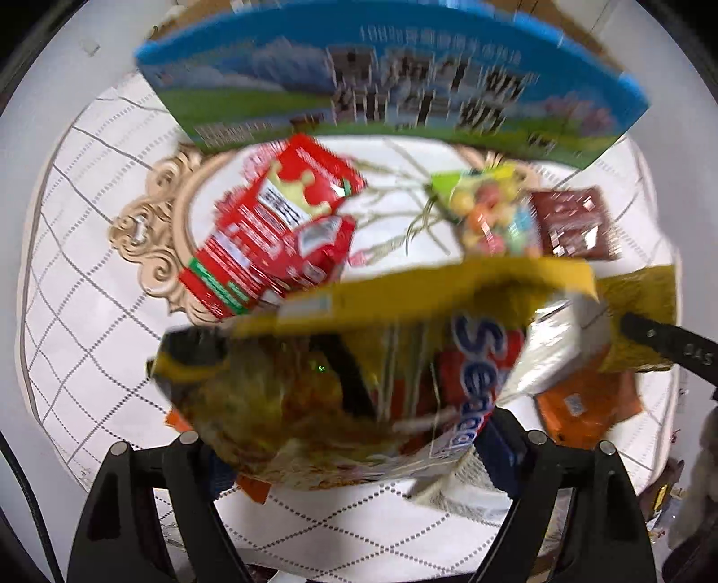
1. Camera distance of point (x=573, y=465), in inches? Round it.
2
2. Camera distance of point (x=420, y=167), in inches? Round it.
6
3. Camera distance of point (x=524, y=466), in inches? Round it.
2
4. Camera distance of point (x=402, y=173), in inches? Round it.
6
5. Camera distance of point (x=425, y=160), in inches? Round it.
6
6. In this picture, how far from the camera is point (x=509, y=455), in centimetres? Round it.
6
